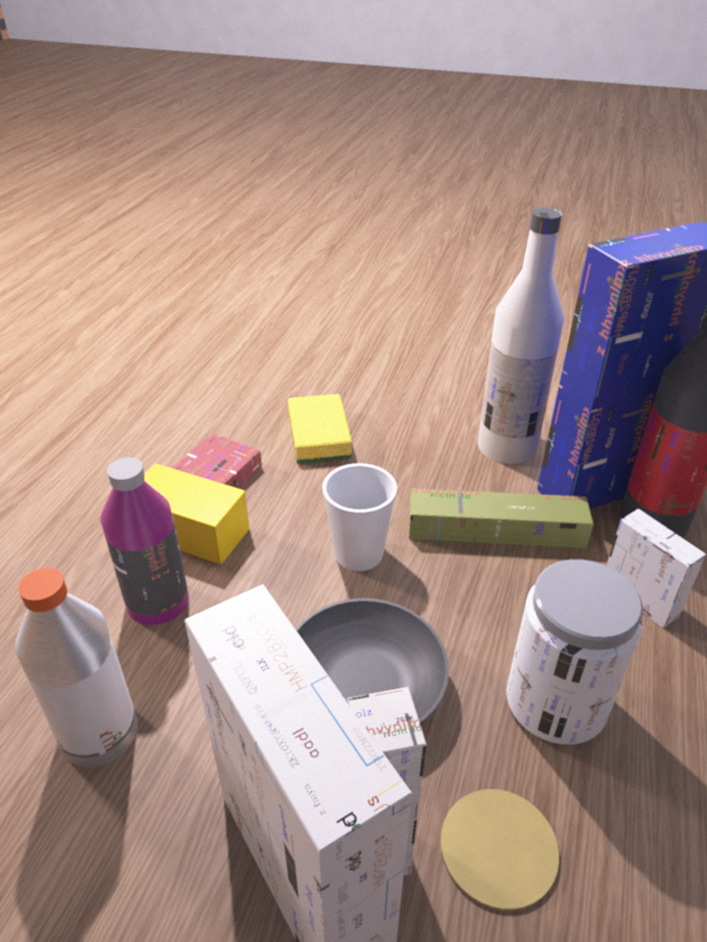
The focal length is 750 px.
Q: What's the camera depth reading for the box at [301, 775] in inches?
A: Close to 14.9 inches.
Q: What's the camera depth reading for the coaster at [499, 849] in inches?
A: Close to 22.2 inches.
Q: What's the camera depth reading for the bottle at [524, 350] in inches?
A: Close to 32.6 inches.
